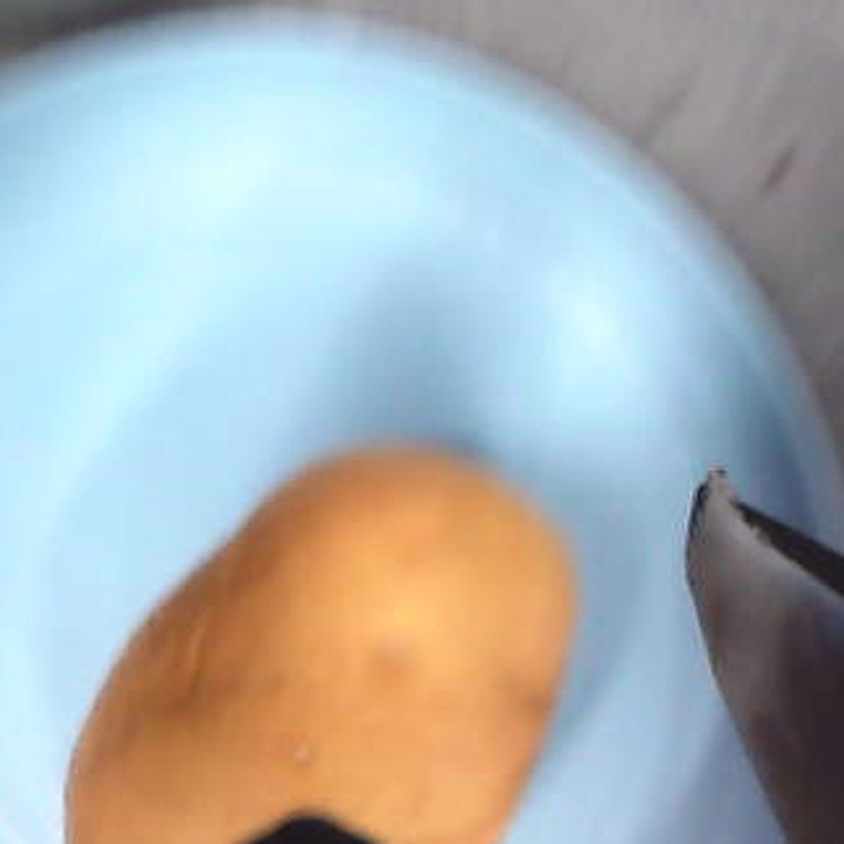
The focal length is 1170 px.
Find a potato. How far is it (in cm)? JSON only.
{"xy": [359, 665], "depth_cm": 15.8}
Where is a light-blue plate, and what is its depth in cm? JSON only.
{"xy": [197, 254], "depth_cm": 23.4}
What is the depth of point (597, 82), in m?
0.245
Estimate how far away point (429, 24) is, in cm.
25.1
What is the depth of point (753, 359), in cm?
20.5
